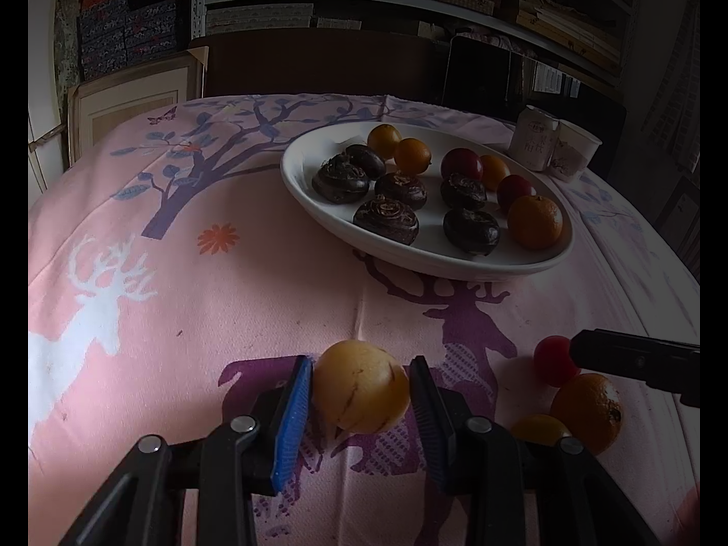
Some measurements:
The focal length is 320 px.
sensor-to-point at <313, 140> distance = 0.28 m
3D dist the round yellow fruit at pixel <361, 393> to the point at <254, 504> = 0.07 m
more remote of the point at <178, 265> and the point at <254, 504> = the point at <178, 265>
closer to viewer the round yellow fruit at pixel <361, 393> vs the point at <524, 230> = the round yellow fruit at pixel <361, 393>
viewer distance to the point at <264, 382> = 0.14 m
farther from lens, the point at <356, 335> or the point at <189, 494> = the point at <356, 335>
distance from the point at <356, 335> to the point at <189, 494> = 0.12 m
